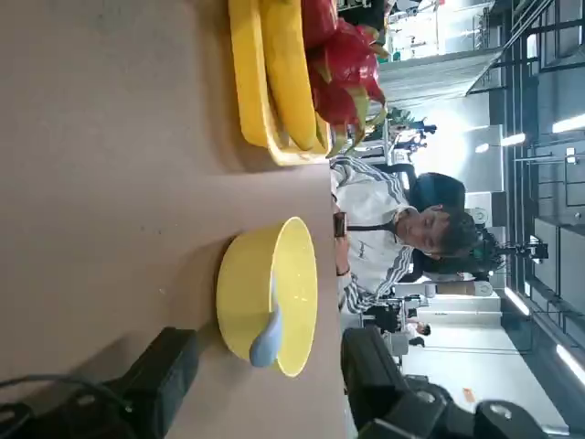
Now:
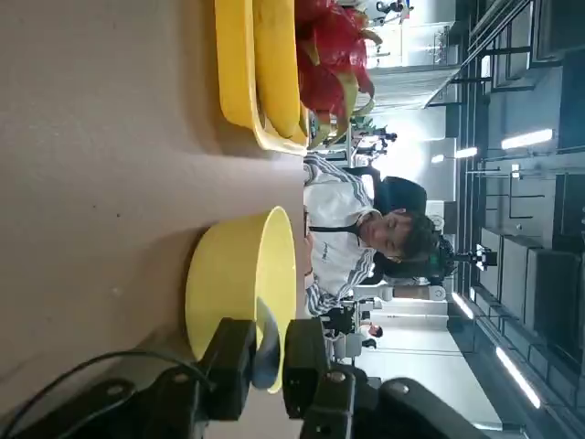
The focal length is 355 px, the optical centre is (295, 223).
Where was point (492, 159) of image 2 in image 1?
[543, 144]
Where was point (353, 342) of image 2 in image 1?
[399, 341]
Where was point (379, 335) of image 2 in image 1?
[427, 333]
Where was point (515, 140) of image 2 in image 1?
[568, 122]
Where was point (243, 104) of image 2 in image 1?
[259, 130]
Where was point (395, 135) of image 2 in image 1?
[434, 127]
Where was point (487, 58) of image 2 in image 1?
[533, 36]
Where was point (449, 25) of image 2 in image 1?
[489, 6]
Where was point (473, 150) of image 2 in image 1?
[522, 136]
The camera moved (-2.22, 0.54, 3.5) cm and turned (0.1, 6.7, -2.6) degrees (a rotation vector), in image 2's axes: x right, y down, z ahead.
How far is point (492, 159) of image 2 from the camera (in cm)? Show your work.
Match in image 1: (543, 144)
Lens distortion: small
Without the rotation = (543, 144) rotated by (-0.1, -6.7, 2.6) degrees = (489, 160)
Parallax in x = 489 - 492 = -3 px, too small to triangulate
Depth by eye ~ 579.6 cm
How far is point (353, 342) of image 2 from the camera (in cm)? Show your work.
Match in image 1: (399, 341)
Lens distortion: small
Without the rotation = (399, 341) rotated by (-0.1, -6.7, 2.6) degrees = (350, 342)
Parallax in x = 350 - 353 = -3 px, too small to triangulate
Depth by eye ~ 517.6 cm
